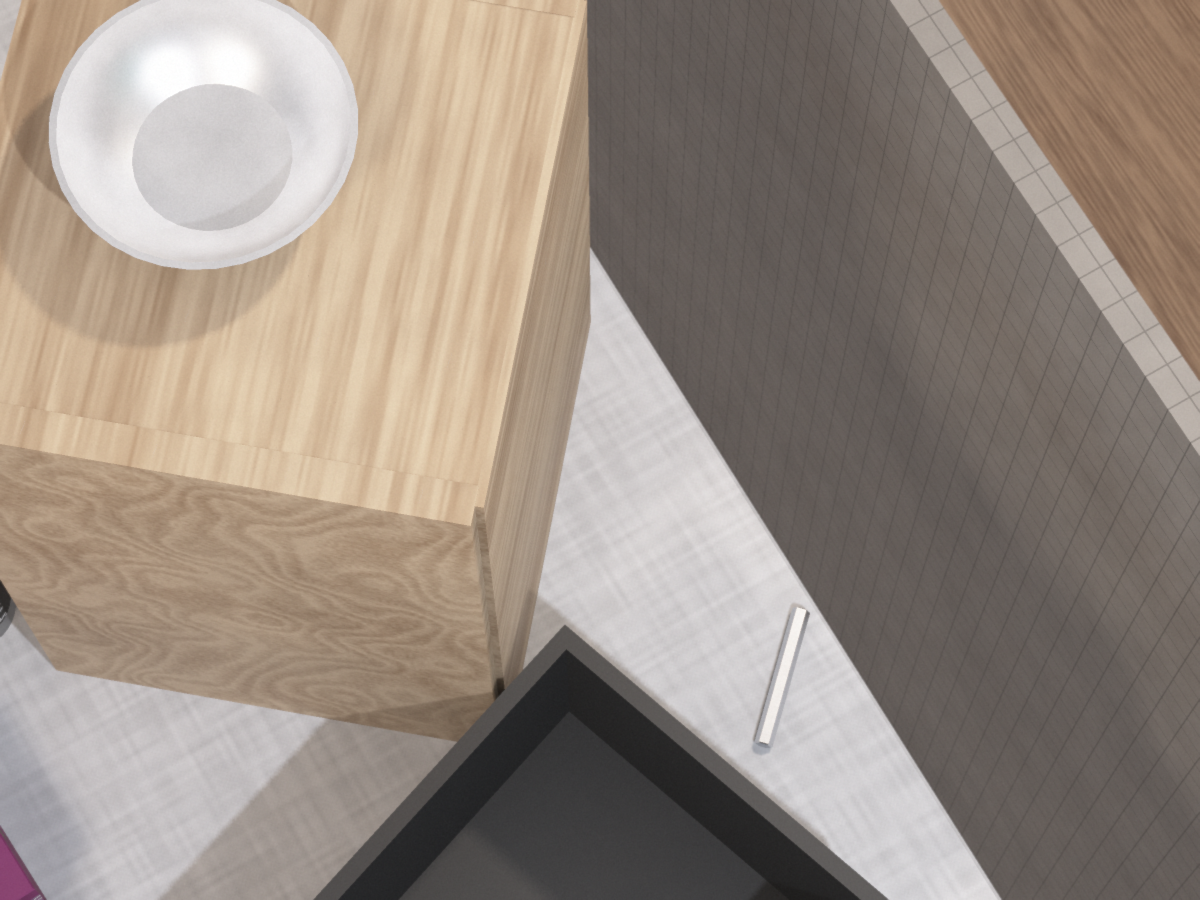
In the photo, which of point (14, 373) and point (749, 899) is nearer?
point (14, 373)

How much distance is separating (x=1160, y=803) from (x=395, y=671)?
1.823ft

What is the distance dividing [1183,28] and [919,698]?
688 mm

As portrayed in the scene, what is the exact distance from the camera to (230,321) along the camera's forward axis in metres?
1.305

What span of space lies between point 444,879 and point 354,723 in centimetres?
9.1

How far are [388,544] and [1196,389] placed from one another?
1.374ft

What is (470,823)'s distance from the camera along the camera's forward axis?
1612 mm

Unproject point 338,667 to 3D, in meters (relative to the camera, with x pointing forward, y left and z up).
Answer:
(1.529, 0.121, -0.100)

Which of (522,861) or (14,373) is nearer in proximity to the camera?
(14,373)

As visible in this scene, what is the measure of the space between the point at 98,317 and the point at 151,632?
264mm

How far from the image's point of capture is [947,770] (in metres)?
2.343

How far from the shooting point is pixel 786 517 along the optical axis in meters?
2.406

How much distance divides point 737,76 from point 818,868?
583 millimetres

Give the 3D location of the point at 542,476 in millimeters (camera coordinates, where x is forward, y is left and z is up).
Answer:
(1551, 27, -12)

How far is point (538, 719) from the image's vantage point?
157.9cm

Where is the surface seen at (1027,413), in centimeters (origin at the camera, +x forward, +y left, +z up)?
(172.9, -22.3, 1.9)

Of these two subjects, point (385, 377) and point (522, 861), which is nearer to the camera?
point (385, 377)

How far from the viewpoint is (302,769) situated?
162.4cm

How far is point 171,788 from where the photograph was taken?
5.318ft

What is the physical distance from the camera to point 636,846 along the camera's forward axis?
1.608m

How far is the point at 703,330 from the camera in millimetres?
2342
